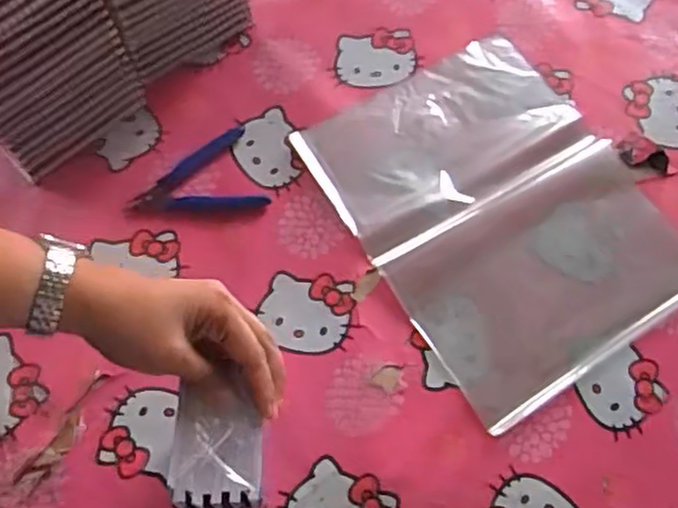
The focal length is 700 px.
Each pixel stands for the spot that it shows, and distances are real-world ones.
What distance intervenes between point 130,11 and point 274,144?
0.556 feet

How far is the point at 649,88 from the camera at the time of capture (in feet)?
2.248

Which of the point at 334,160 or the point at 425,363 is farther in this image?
the point at 334,160

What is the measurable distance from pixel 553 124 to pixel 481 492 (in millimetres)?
352

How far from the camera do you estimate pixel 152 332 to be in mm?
422

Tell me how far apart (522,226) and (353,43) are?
0.845ft

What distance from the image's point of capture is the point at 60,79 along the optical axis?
610 millimetres

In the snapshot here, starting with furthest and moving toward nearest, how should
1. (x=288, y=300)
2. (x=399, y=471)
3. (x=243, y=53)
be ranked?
(x=243, y=53) → (x=288, y=300) → (x=399, y=471)

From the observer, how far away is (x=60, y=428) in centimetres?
57.6

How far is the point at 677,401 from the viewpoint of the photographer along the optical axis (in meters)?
0.574

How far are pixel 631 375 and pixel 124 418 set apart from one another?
42.3 cm

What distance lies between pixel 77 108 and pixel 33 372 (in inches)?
9.37

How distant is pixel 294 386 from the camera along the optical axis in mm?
589

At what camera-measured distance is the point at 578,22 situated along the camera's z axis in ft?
2.372

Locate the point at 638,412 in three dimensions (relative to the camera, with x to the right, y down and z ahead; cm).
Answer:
(24.9, 13.2, 57.4)

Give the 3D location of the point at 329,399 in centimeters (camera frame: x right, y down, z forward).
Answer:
(-0.8, 12.1, 58.2)

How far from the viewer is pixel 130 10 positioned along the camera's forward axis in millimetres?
619

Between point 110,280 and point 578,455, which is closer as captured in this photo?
point 110,280

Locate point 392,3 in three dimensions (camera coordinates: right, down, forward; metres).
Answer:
(0.056, -0.265, 0.738)

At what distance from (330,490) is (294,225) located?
23.4cm

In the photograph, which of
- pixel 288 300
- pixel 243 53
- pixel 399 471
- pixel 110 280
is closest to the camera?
pixel 110 280

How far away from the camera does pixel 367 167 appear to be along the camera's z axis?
660 millimetres

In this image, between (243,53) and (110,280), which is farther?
(243,53)
